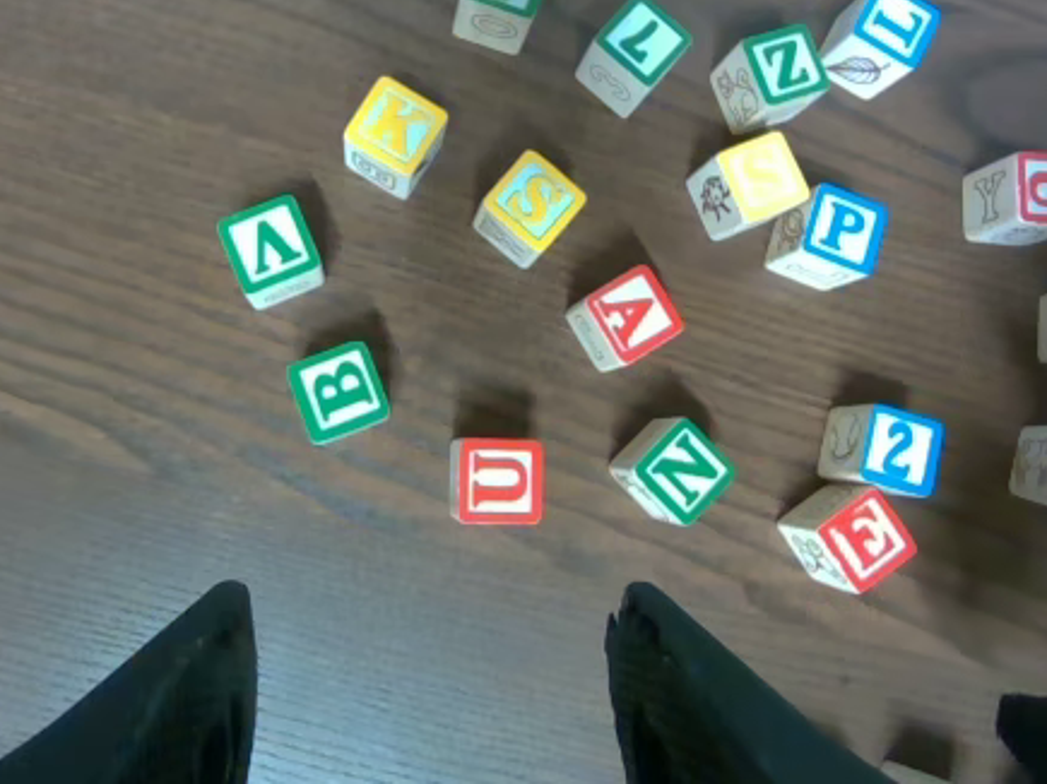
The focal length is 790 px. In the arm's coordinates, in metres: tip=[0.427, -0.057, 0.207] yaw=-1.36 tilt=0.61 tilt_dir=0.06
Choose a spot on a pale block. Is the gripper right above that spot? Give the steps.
Pale block: at (1024, 193)
Spot straight below the gripper: (366, 519)
Error right in the picture ~ 0.262 m
Error up in the picture ~ 0.131 m
Picture right, in the arm's axes = (cos(yaw), sin(yaw)) = (cos(-1.36), sin(-1.36)) = (0.209, -0.978)
Picture up, in the arm's axes = (-sin(yaw), cos(yaw)) = (0.978, 0.209)
Move = error right * picture right + error up * picture up = 0.262 * (0.209, -0.978) + 0.131 * (0.978, 0.209) = (0.183, -0.229) m
Goal = tip + move = (0.427, -0.057) + (0.183, -0.229) = (0.610, -0.286) m
Distance to move = sqrt(0.183**2 + (-0.229)**2) = 0.293 m
Lined up (within 0.02 m)? 0.293 >= 0.02, so no
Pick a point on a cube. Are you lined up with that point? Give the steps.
Cube: at (398, 123)
Spot straight below the gripper: (366, 519)
Error right in the picture ~ 0.008 m
Error up in the picture ~ 0.148 m
Picture right, in the arm's axes = (cos(yaw), sin(yaw)) = (cos(-1.36), sin(-1.36)) = (0.209, -0.978)
Picture up, in the arm's axes = (-sin(yaw), cos(yaw)) = (0.978, 0.209)
Move = error right * picture right + error up * picture up = 0.008 * (0.209, -0.978) + 0.148 * (0.978, 0.209) = (0.146, 0.023) m
Goal = tip + move = (0.427, -0.057) + (0.146, 0.023) = (0.573, -0.034) m
Distance to move = sqrt(0.146**2 + 0.023**2) = 0.148 m
Lined up (within 0.02 m)? 0.148 >= 0.02, so no
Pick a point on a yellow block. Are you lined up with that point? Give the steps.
Yellow block: at (535, 198)
Spot straight below the gripper: (366, 519)
Error right in the picture ~ 0.061 m
Error up in the picture ~ 0.121 m
Picture right, in the arm's axes = (cos(yaw), sin(yaw)) = (cos(-1.36), sin(-1.36)) = (0.209, -0.978)
Picture up, in the arm's axes = (-sin(yaw), cos(yaw)) = (0.978, 0.209)
Move = error right * picture right + error up * picture up = 0.061 * (0.209, -0.978) + 0.121 * (0.978, 0.209) = (0.131, -0.034) m
Goal = tip + move = (0.427, -0.057) + (0.131, -0.034) = (0.558, -0.091) m
Distance to move = sqrt(0.131**2 + (-0.034)**2) = 0.135 m
Lined up (within 0.02 m)? 0.135 >= 0.02, so no
